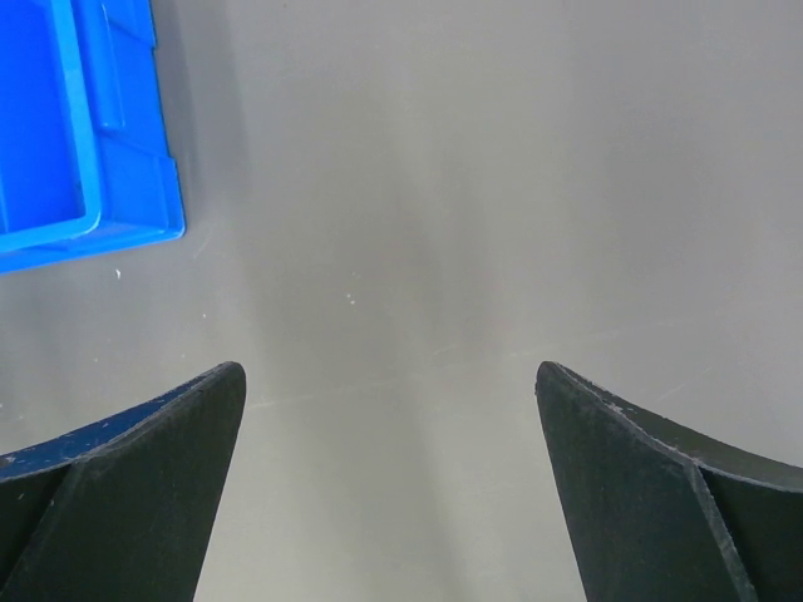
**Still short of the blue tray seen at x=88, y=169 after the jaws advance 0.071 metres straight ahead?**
yes

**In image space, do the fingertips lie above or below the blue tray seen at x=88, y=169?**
below

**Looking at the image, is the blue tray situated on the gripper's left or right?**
left

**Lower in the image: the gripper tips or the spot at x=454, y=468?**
the spot at x=454, y=468

